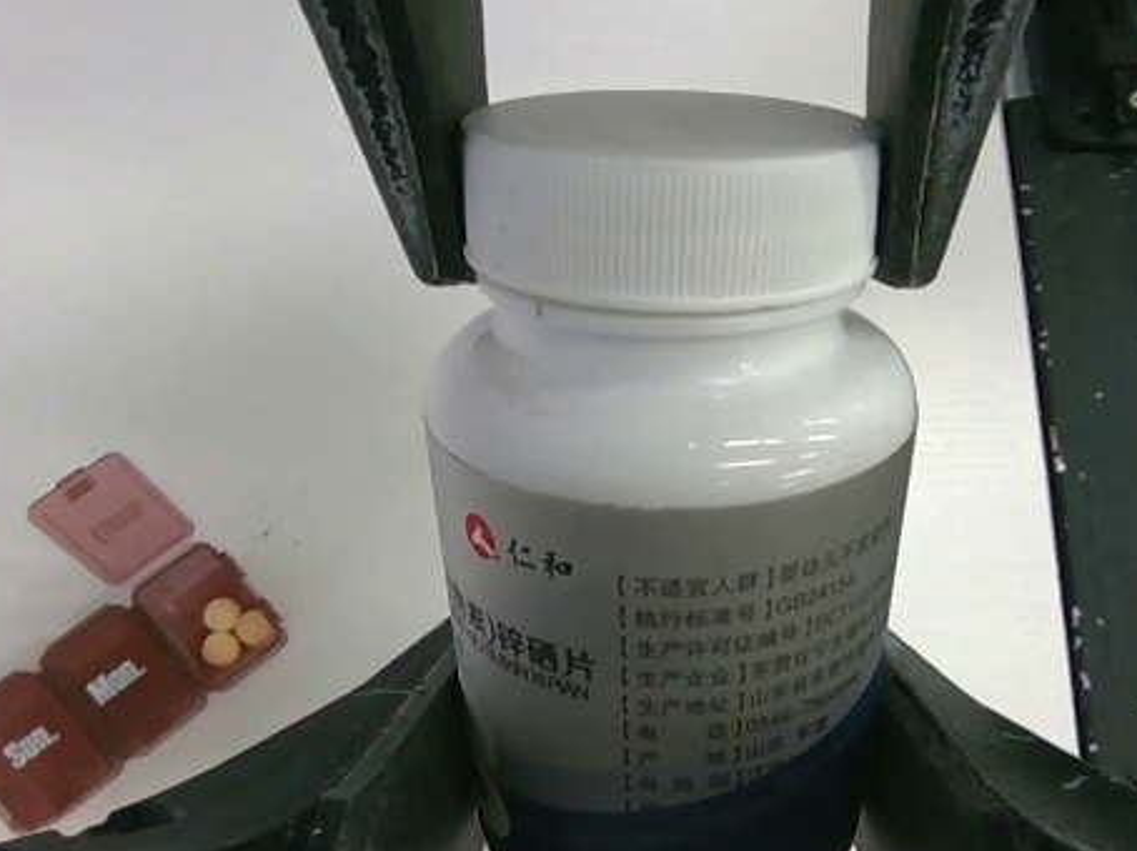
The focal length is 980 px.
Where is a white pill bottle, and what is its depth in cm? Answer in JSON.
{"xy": [674, 426], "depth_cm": 8.1}
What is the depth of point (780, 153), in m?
0.078
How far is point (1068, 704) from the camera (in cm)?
33.7
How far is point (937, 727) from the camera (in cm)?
9.9
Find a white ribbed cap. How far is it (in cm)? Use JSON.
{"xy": [634, 201], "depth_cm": 7.5}
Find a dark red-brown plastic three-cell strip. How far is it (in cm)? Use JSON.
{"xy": [123, 679], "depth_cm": 27.1}
